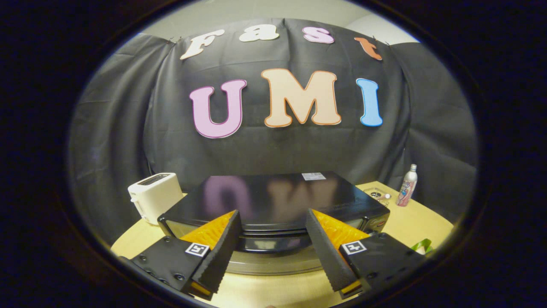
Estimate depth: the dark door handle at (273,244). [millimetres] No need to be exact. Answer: 128
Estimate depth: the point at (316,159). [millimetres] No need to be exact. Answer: 630
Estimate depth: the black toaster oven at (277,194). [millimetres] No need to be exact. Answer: 223
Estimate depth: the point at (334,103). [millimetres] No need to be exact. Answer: 564
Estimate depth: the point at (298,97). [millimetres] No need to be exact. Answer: 553
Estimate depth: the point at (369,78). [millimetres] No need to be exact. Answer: 524
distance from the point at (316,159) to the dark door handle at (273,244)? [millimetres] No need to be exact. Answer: 548
